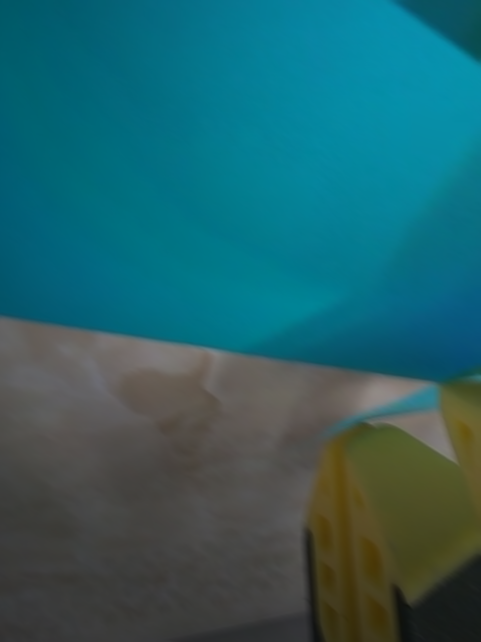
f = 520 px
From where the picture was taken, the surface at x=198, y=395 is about 15.2 centimeters away.
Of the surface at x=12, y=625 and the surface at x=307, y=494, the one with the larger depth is the surface at x=12, y=625.
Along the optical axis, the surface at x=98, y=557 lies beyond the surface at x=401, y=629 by 15.8 centimeters.
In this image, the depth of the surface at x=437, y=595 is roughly 10.2 centimeters.
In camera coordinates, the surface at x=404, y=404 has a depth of 18.0 centimeters.
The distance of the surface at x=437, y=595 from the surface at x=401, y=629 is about 1.1 centimeters.
